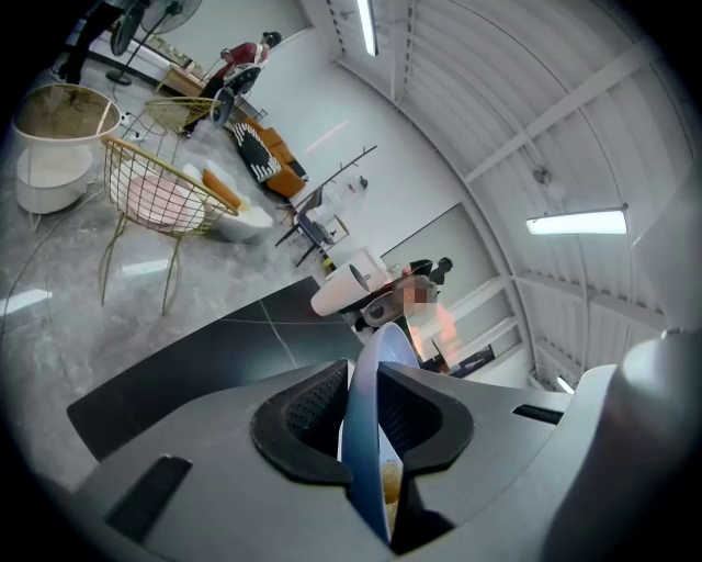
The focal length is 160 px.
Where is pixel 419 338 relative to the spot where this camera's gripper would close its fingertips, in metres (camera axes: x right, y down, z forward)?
(1.220, 1.082, 2.886)

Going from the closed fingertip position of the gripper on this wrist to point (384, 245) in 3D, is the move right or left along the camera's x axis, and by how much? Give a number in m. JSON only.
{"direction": "right", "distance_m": 0.466}

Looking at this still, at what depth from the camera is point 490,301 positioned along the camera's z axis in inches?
106.27

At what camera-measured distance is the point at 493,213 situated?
2122 millimetres

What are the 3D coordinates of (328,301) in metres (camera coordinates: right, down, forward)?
(-0.057, 0.045, 0.344)

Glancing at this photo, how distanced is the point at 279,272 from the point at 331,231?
104.3cm

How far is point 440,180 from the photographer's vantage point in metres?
2.36

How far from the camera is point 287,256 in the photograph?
6.022 ft

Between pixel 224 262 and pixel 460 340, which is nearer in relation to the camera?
pixel 224 262

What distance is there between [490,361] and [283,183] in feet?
17.80

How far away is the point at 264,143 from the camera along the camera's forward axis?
7.411 feet

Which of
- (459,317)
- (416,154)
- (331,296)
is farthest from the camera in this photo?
(459,317)

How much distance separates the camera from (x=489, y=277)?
2.64 metres

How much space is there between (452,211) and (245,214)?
294.8 centimetres

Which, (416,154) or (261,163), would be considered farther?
(416,154)

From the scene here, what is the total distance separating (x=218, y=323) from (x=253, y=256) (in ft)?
4.64

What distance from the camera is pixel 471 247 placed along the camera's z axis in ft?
8.47

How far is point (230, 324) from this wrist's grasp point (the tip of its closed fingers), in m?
0.18

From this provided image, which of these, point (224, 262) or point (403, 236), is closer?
point (224, 262)

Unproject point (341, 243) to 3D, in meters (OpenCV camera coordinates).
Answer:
(-0.235, -0.613, 2.725)

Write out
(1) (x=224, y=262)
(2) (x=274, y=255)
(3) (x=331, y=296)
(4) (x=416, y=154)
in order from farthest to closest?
(4) (x=416, y=154)
(2) (x=274, y=255)
(1) (x=224, y=262)
(3) (x=331, y=296)

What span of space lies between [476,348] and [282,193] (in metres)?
4.56

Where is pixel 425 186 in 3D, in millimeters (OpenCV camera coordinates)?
(1135, -1541, 2407)

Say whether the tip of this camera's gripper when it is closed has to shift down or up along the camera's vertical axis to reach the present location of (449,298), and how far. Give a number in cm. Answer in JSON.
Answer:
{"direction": "down", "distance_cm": 28.0}

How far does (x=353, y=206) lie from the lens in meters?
2.58

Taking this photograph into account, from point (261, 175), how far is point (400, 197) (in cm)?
215.2

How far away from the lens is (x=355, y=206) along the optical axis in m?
2.58
